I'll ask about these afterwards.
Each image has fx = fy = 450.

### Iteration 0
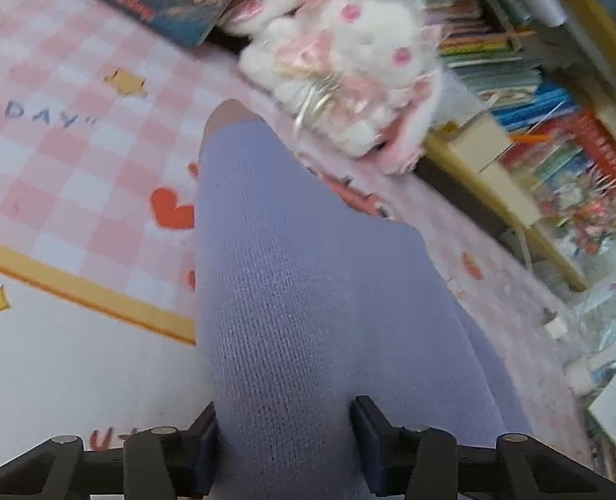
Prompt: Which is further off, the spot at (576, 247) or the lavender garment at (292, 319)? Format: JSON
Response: {"value": "spot at (576, 247)"}


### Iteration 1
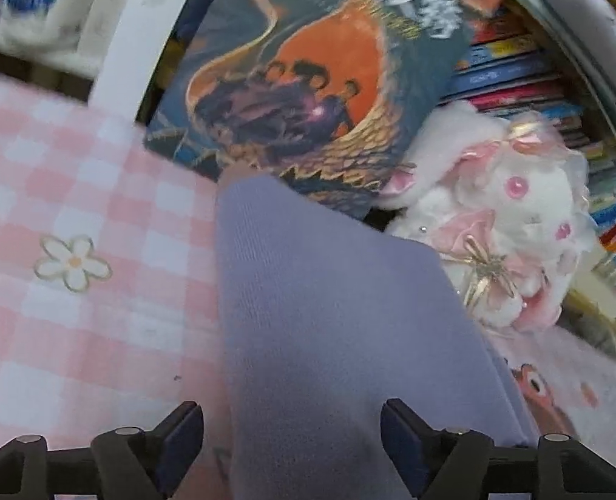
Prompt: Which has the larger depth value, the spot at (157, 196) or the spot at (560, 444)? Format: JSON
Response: {"value": "spot at (157, 196)"}

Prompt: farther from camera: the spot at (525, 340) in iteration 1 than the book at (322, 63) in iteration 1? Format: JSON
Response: {"value": true}

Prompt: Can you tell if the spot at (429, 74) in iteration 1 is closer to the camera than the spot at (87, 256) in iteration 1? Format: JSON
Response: {"value": false}


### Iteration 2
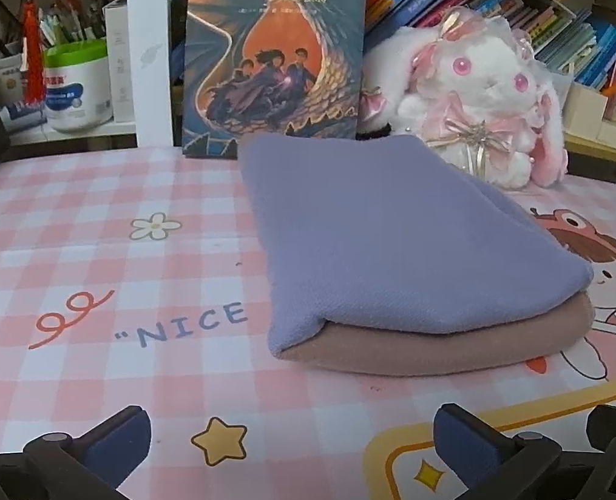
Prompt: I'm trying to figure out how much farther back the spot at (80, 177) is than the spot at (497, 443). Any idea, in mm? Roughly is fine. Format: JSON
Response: {"value_mm": 285}

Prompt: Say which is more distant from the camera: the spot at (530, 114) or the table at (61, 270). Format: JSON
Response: {"value": "spot at (530, 114)"}

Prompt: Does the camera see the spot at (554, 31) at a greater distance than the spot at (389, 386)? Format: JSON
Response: {"value": true}

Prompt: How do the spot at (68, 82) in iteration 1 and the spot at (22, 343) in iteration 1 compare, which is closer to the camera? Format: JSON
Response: {"value": "spot at (22, 343) in iteration 1"}

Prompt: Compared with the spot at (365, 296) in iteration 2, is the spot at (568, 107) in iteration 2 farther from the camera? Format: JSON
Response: {"value": true}

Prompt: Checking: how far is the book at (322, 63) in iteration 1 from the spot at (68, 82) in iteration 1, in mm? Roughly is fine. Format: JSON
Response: {"value_mm": 223}

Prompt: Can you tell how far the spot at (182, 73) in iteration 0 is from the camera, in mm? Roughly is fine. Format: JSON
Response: {"value_mm": 360}

